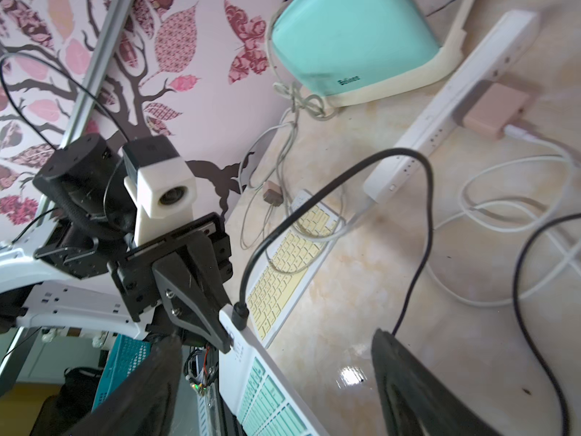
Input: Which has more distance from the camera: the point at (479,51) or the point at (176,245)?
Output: the point at (479,51)
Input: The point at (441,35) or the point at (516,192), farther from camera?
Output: the point at (441,35)
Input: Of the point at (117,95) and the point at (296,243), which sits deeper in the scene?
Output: the point at (117,95)
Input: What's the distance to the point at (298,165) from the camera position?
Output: ~555 mm
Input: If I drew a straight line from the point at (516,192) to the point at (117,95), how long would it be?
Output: ~762 mm
